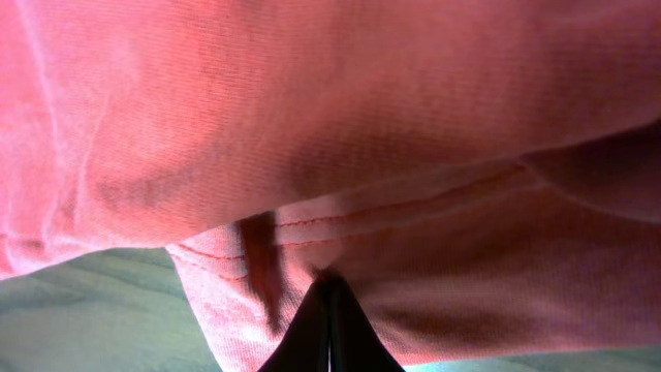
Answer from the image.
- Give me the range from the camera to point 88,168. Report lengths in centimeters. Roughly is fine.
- Depth: 10 cm.
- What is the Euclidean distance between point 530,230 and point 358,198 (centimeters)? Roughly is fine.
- Around 4 cm, point to point.
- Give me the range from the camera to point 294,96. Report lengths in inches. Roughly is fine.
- Looks like 3 in.
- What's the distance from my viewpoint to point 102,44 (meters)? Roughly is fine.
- 0.09 m from the camera.
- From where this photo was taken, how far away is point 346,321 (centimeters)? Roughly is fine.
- Somewhere near 7 cm.
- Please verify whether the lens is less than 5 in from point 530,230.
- Yes.
